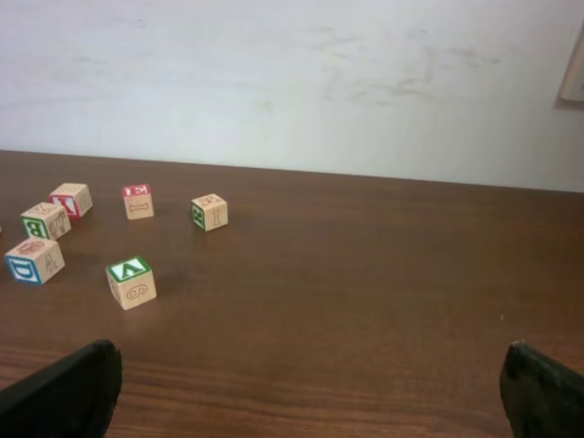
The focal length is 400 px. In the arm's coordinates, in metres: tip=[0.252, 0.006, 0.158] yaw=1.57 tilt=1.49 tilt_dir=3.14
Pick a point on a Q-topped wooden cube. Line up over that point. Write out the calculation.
Q-topped wooden cube: pixel (208, 206)
Going straight down, the gripper lands: below the image
Gap right in the image ≈ -0.109 m
Gap up in the image ≈ 0.331 m
Image right, in the arm's axes = (cos(yaw), sin(yaw)) = (cos(1.57), sin(1.57)) = (0.001, 1.000)
Image up, in the arm's axes = (-sin(yaw), cos(yaw)) = (-1.000, 0.001)
Move = gap right × image right + gap up × image up = -0.109 × (0.001, 1.000) + 0.331 × (-1.000, 0.001) = (-0.331, -0.109) m
Target = tip + move = (0.252, 0.006) + (-0.331, -0.109) = (-0.079, -0.103) m
Distance to move = √((-0.331)² + (-0.109)²) = 0.348 m
Lined up already (within 0.02 m)? 0.348 ≥ 0.02, so no
